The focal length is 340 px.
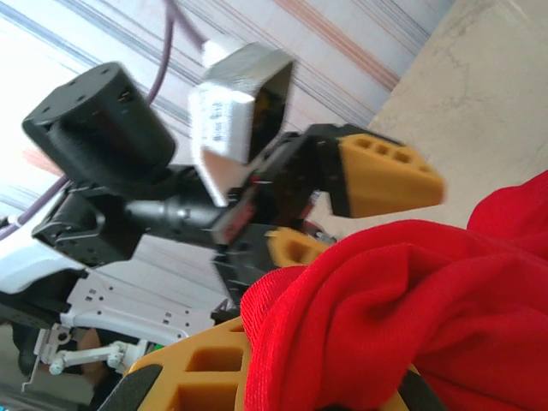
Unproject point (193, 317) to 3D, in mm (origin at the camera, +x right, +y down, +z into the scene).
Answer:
(-114, 164, 484)

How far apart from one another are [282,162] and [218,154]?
0.04 m

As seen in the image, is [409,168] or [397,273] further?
[409,168]

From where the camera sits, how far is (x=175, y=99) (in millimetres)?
675

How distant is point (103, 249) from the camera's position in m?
0.24

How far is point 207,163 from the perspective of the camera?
0.538 ft

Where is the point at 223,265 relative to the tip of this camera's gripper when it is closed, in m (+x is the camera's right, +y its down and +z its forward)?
(-0.025, -0.003, 0.076)

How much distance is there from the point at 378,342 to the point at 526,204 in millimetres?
344

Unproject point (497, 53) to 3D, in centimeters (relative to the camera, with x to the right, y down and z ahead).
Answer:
(31.6, -21.0, 46.8)

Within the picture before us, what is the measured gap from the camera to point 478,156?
1.358 ft

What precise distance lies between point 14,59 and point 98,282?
1.500 feet

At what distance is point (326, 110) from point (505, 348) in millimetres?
700

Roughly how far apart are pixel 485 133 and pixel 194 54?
1.694 feet

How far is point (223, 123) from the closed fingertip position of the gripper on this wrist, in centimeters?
8.8

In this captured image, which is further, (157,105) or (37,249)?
(157,105)

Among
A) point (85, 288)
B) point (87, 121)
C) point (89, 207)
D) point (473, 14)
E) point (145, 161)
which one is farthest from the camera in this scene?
point (473, 14)

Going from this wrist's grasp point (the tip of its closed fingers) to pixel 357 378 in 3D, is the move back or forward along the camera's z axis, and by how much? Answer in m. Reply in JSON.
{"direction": "back", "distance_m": 0.035}

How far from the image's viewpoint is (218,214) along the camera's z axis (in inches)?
7.32

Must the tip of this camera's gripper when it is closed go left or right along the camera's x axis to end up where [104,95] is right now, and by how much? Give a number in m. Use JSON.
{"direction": "left", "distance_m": 0.086}

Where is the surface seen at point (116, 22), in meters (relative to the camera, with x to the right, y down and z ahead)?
(-0.284, -0.329, 0.609)

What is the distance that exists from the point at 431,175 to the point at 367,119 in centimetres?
61.0

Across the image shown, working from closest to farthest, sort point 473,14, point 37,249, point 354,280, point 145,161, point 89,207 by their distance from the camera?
point 354,280
point 145,161
point 89,207
point 37,249
point 473,14

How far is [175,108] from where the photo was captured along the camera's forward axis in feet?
2.23

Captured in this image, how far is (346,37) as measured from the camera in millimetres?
683

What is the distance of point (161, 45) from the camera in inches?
25.03

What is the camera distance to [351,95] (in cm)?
73.0

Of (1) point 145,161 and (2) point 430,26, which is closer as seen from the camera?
(1) point 145,161
